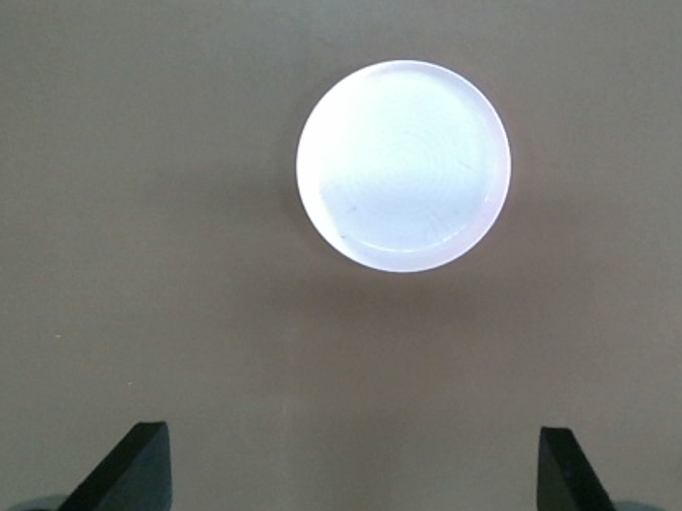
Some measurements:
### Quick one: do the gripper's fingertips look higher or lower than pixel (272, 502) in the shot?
The gripper's fingertips are higher in the shot.

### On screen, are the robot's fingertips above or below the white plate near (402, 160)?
In the image, the robot's fingertips are below the white plate near (402, 160).

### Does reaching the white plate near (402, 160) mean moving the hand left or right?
I'm going with right.

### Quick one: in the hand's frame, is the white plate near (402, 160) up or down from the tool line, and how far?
It's 0.060 metres up in the gripper's frame.

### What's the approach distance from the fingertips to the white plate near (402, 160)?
Roughly 0.404 metres.

